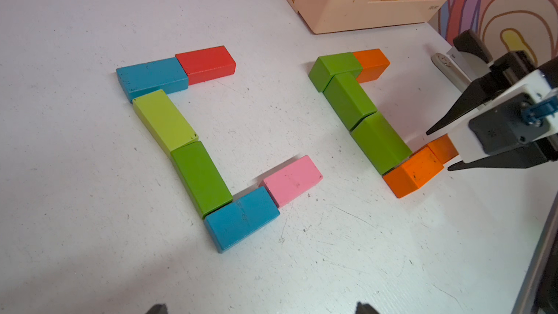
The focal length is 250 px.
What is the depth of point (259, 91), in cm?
29.3
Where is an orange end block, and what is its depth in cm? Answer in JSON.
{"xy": [442, 147], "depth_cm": 29.2}
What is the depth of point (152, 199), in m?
0.20
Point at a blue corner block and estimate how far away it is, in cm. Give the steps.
Position in the image: (247, 214)
Edge pixels: (211, 236), (272, 200)
Size in pixels = sqrt((272 - 211)**2 + (236 - 200)**2) = 71 px
Physical size ~ 6.0 cm
Distance from the camera = focal length * physical size / size in pixels = 250 * 6.0 / 71 = 21.1 cm
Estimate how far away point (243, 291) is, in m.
0.20
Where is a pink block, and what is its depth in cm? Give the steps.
Position in the image: (288, 182)
Edge pixels: (283, 168), (300, 194)
Size in pixels = sqrt((300 - 283)**2 + (194 - 168)**2) = 31 px
Physical size ~ 2.9 cm
Distance from the camera = focal length * physical size / size in pixels = 250 * 2.9 / 31 = 23.4 cm
